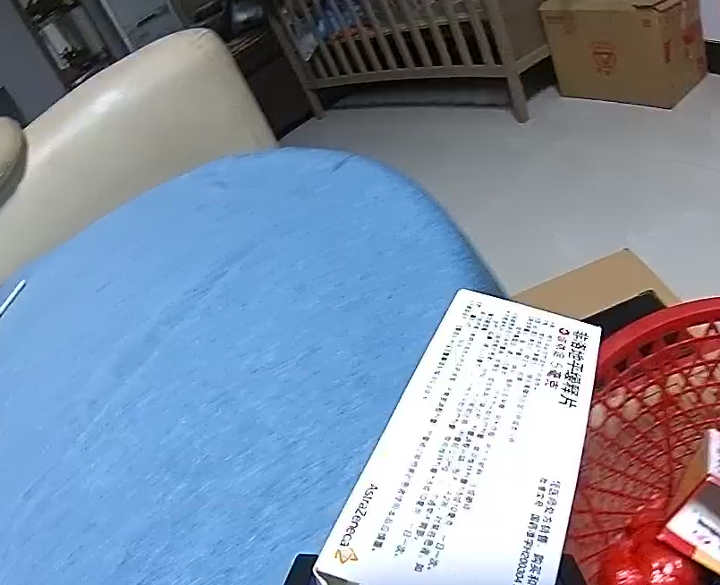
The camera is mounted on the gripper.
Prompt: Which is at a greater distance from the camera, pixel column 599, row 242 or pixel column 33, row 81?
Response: pixel column 33, row 81

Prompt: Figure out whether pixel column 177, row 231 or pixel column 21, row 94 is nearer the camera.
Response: pixel column 177, row 231

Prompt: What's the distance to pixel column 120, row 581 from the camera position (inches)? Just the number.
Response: 8.3

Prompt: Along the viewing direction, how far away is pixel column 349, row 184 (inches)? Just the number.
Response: 16.0

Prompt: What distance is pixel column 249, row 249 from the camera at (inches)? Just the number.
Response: 15.4

